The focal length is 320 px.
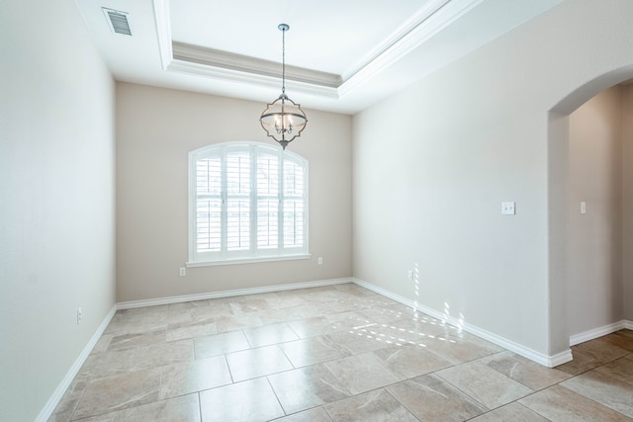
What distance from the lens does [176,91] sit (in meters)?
4.52

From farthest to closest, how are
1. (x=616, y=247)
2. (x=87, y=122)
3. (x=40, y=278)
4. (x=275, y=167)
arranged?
(x=275, y=167) → (x=616, y=247) → (x=87, y=122) → (x=40, y=278)

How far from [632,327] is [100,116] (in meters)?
6.31

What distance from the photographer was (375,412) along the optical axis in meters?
2.12

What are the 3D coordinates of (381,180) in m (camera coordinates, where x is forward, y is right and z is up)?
(4.98, 1.02, 0.48)

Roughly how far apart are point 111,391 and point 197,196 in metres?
2.78

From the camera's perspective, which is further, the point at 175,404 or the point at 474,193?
the point at 474,193

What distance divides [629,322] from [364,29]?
440cm

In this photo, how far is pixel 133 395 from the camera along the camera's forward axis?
2311 mm

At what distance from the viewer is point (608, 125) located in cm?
348

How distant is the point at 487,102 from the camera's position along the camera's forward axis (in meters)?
3.24

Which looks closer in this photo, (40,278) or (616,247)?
(40,278)

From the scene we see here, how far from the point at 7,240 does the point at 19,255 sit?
0.51 feet

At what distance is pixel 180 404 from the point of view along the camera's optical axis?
2.21 meters

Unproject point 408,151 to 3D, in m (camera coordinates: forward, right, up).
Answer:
(4.36, 1.27, 0.82)

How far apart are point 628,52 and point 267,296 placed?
4603mm

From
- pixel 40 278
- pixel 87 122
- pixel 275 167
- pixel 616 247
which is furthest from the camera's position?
pixel 275 167

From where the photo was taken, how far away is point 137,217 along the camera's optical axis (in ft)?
14.3

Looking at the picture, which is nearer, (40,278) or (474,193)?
(40,278)

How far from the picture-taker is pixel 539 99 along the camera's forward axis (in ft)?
9.09

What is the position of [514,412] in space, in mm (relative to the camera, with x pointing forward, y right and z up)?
(2109, 1317, -1340)

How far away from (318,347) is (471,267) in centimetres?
183

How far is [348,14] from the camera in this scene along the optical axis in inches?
126
